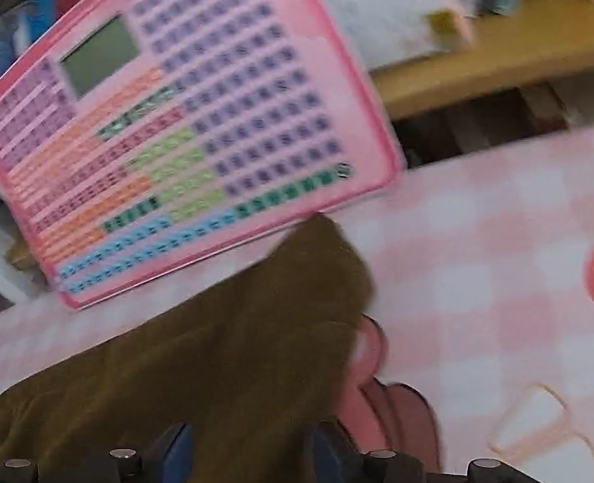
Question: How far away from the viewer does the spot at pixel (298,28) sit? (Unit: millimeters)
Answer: approx. 262 mm

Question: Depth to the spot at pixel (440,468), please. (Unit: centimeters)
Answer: approx. 15.9 cm

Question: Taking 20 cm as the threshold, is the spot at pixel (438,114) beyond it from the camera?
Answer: yes

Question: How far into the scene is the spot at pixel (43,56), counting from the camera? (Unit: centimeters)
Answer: approx. 30.9 cm

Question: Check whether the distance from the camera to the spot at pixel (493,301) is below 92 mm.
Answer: no

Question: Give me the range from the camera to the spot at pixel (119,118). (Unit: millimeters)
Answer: approx. 312 mm

